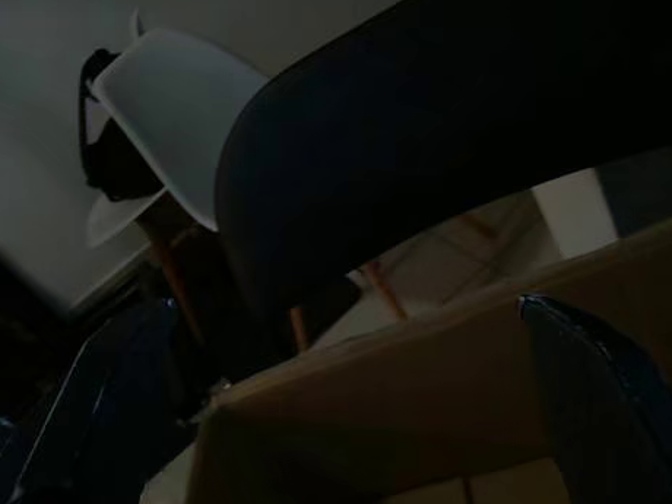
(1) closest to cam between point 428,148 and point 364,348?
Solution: Point 364,348.
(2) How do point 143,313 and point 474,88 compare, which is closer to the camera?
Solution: Point 143,313.
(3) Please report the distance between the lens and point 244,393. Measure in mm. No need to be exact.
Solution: 429mm.
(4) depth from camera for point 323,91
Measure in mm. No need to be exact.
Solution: 484mm.
